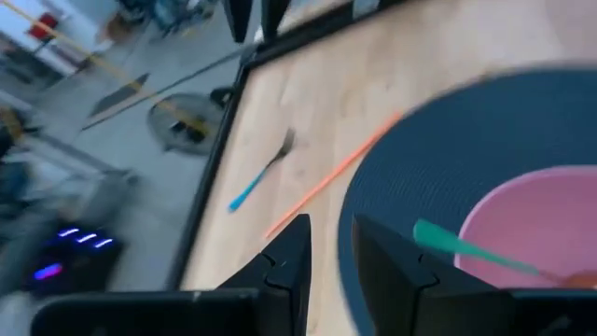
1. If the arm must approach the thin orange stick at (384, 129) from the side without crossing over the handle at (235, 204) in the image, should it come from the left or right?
right
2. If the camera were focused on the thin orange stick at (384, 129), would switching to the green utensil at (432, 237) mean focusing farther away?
no
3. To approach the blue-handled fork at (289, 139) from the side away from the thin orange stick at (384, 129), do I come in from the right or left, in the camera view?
left
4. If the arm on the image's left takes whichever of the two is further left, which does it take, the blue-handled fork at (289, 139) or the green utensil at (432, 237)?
the blue-handled fork
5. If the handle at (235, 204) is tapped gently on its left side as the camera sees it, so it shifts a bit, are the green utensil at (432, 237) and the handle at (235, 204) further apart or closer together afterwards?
closer together
